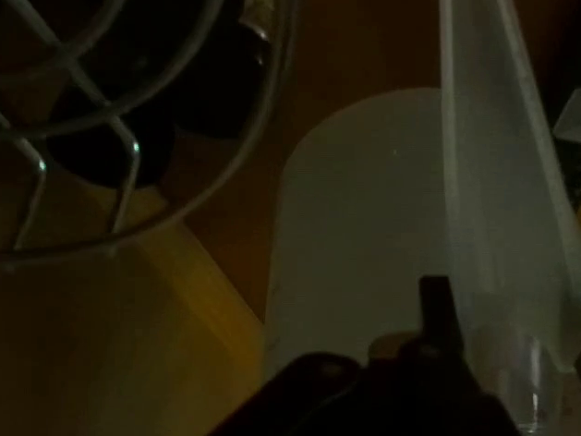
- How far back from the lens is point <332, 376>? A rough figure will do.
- 12 centimetres
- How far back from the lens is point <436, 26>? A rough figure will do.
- 30 centimetres
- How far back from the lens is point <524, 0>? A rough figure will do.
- 28 centimetres
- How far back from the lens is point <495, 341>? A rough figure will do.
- 16 centimetres
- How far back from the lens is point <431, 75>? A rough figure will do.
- 32 centimetres
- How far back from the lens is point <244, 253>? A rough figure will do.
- 46 centimetres
